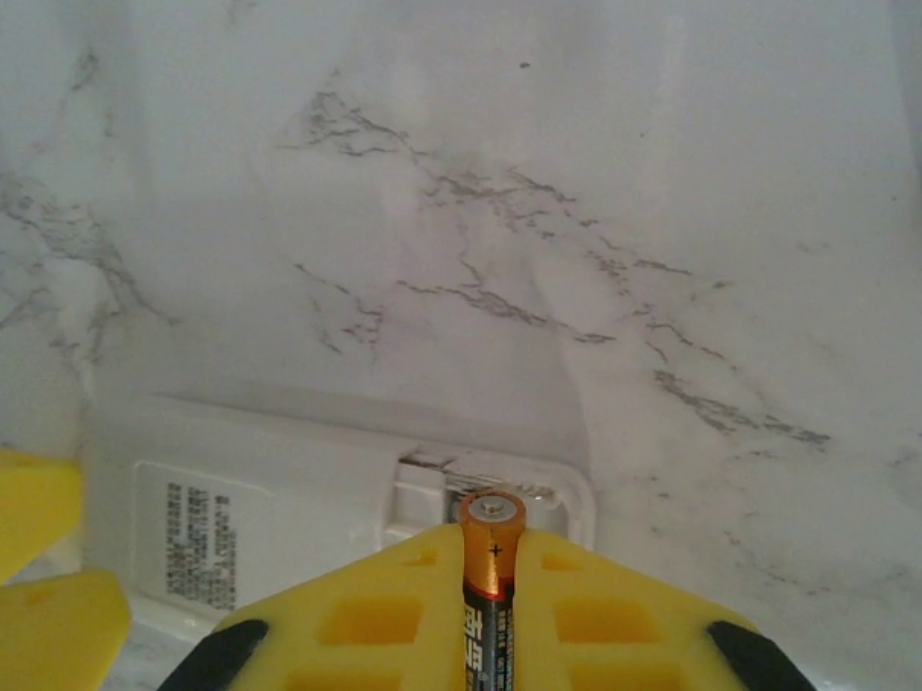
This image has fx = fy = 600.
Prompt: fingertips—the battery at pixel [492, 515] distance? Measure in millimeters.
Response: Approximately 10 millimeters.

